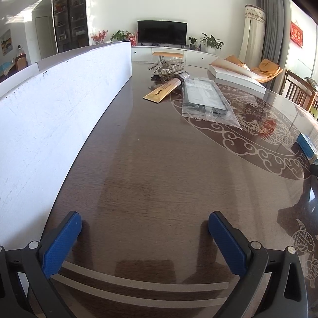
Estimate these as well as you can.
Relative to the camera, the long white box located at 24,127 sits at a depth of 7.0 centimetres.
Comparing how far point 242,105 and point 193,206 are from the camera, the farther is point 242,105.
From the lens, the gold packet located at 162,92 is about 26.9 centimetres away.
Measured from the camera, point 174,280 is 8.4 centimetres away.
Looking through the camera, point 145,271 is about 8.7 centimetres away.
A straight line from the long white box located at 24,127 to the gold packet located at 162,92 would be 24.4 centimetres long.
